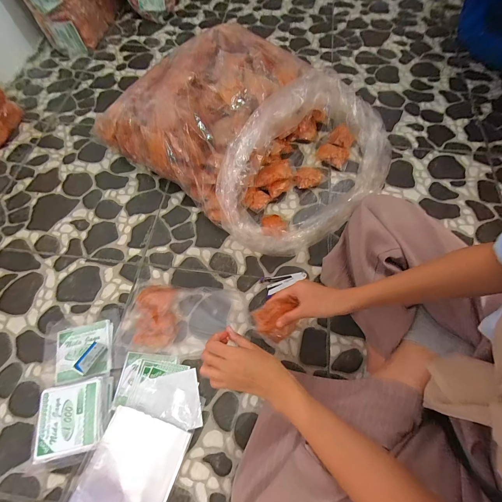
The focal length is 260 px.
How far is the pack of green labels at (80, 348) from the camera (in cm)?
49.3
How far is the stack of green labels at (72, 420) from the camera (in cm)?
44.1
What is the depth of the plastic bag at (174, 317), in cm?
50.1
